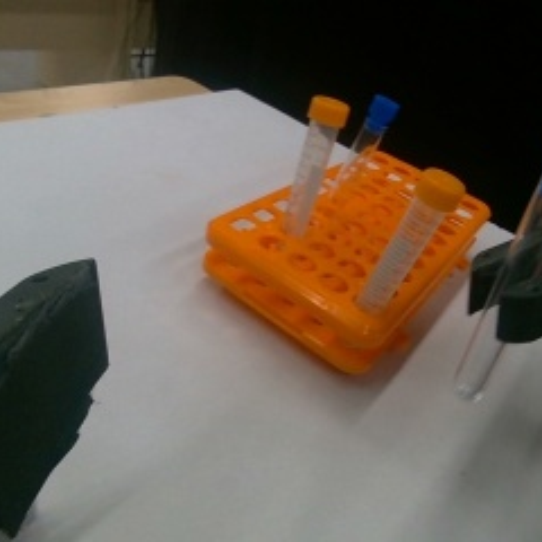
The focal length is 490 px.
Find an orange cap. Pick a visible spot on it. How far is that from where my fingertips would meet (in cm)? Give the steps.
Where the fingertips would meet: pixel (325, 279), depth: about 11.2 cm
Orange cap: pixel (439, 188), depth: about 21.8 cm
Forward = object depth - fingertip depth = 21.8 - 11.2 = 10.6 cm
Right of the fingertips: about 6.0 cm
Down from the fingertips: about -3.9 cm
Total distance = sqrt(forward^2 + right^2 + down^2) = sqrt(10.6^2 + 6.0^2 + (-3.9)^2) = 12.8 cm
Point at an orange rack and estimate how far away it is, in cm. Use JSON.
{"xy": [294, 276], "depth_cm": 27.3}
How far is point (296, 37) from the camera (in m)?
1.26
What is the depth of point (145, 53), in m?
1.79
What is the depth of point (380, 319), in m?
0.26
